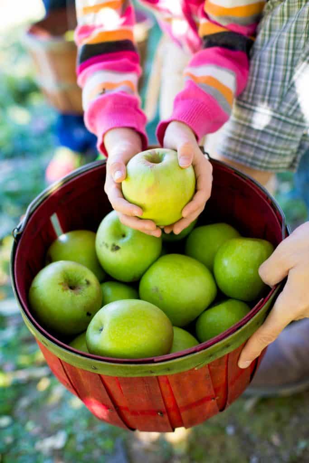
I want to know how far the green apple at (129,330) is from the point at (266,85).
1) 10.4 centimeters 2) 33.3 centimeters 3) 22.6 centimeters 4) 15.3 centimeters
2
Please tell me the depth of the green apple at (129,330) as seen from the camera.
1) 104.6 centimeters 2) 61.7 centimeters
2
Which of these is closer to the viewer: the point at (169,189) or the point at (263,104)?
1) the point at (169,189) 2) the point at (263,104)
1
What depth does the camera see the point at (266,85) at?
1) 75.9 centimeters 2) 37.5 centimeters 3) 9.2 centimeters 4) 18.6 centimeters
1
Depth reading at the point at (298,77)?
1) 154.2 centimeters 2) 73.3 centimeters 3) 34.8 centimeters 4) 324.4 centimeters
2
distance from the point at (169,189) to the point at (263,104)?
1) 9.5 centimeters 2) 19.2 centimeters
2
